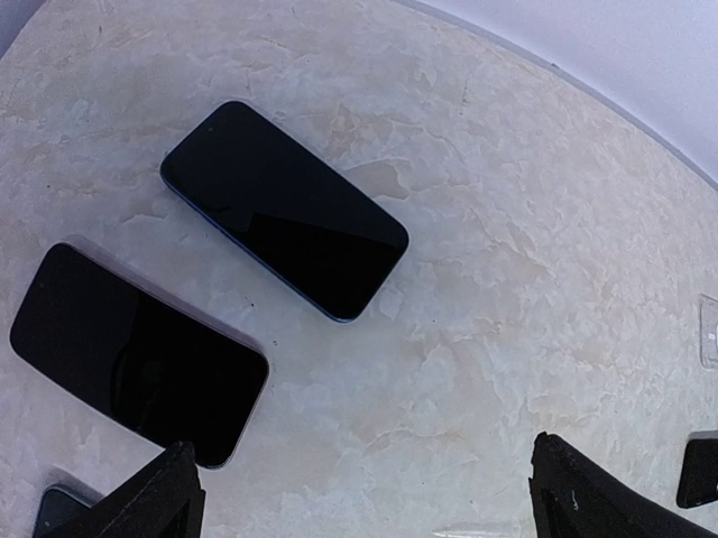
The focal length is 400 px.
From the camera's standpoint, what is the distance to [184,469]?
86 millimetres

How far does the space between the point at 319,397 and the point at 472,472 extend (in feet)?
0.363

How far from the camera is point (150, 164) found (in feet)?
0.705

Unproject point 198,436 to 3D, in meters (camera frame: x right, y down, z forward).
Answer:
(-0.084, 0.086, 0.181)

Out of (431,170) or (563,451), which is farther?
(431,170)

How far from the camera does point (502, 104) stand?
30.1 centimetres

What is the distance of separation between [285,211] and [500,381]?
172 mm

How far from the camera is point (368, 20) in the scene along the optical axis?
11.32 inches

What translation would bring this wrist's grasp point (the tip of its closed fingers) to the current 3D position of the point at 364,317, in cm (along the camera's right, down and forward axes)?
(0.1, -2.3, 13.4)

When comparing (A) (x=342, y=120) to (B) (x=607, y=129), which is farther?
(B) (x=607, y=129)

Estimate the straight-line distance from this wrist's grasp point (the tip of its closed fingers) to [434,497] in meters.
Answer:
0.153

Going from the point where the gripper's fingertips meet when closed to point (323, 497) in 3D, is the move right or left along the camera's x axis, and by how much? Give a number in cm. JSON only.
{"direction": "left", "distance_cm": 2.2}

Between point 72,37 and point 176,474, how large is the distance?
1.073ft

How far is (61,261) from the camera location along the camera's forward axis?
17.8 centimetres

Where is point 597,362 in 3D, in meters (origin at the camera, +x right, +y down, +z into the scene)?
(0.186, 0.073, 0.267)

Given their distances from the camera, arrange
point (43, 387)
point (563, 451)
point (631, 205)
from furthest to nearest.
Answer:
point (631, 205)
point (43, 387)
point (563, 451)

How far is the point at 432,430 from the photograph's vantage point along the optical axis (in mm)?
222

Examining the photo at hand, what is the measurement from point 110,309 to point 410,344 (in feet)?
0.562

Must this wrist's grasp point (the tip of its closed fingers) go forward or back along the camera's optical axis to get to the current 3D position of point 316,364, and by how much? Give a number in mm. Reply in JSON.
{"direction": "forward", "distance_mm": 120}

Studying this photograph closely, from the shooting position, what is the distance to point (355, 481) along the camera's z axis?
203 millimetres

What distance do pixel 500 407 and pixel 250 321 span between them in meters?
0.165

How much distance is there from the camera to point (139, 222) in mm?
206

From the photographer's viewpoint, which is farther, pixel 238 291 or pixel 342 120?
pixel 342 120

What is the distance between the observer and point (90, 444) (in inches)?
6.65

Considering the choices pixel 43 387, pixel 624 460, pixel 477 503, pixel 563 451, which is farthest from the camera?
pixel 624 460

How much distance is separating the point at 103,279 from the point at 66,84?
0.523 ft

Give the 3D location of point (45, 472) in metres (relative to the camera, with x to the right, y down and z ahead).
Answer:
(-0.181, 0.117, 0.155)
